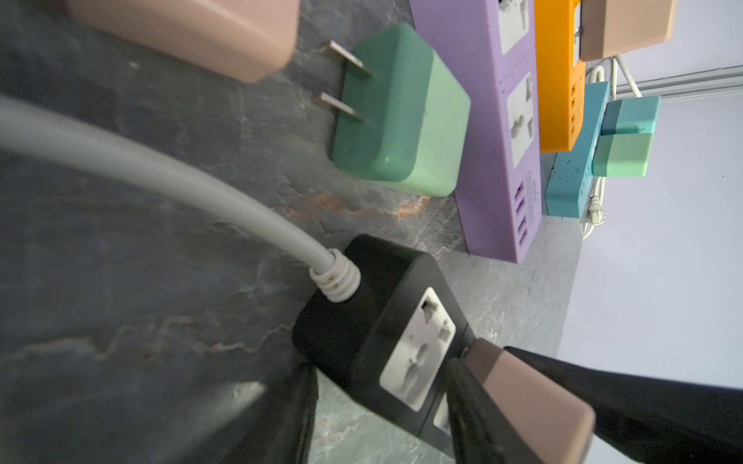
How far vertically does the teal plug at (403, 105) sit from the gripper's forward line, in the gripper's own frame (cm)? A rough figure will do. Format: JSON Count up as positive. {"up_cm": 8}
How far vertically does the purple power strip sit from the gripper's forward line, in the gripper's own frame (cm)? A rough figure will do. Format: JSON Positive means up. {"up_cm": 4}
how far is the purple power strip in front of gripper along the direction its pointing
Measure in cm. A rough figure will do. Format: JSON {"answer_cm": 7}
